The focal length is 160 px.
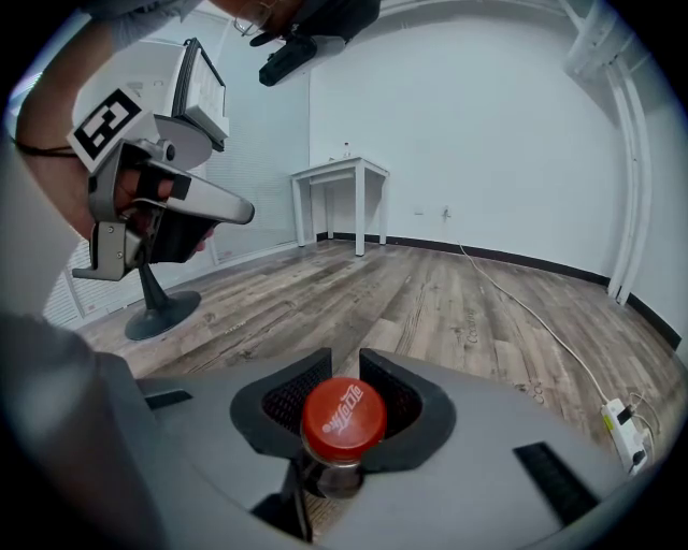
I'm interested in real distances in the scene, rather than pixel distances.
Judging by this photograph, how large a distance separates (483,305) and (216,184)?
1.776 m

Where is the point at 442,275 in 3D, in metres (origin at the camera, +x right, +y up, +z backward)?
(0.562, -0.035, -0.885)

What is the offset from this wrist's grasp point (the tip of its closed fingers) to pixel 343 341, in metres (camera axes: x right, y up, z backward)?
(-0.005, -0.154, -0.342)

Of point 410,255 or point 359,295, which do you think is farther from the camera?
point 410,255

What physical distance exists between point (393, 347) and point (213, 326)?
0.616 metres

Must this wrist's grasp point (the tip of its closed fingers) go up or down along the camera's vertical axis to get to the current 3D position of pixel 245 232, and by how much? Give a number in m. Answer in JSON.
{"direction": "up", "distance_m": 0.363}

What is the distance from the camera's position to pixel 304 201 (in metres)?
1.650

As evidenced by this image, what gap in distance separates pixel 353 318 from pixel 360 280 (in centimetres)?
31.7

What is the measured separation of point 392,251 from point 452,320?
948 millimetres

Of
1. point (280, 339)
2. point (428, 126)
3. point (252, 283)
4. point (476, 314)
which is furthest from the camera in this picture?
point (428, 126)

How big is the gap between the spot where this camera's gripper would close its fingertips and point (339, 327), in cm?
42.3

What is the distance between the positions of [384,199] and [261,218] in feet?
3.861

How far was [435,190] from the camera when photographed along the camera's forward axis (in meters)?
1.271

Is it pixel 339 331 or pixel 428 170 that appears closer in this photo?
pixel 339 331

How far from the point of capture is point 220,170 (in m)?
0.915

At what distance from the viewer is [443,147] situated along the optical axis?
1.094 meters

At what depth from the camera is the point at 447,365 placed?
0.343 metres

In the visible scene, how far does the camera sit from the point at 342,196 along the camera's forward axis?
180.7cm

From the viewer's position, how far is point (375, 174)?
1.371 metres

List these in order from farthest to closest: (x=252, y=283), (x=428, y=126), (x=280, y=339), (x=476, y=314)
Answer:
(x=428, y=126)
(x=252, y=283)
(x=476, y=314)
(x=280, y=339)

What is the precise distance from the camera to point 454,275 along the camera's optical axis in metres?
0.883

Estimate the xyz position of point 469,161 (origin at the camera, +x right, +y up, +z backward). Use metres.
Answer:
(1.020, 0.909, -1.024)

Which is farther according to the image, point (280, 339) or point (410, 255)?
point (410, 255)

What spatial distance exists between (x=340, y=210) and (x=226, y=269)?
4.505 ft

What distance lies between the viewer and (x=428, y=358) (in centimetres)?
37.4

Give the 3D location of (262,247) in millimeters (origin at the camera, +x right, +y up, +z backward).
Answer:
(-773, 202, -1375)

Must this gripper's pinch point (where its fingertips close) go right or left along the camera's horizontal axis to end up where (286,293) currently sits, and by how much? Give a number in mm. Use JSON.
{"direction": "left", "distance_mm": 274}
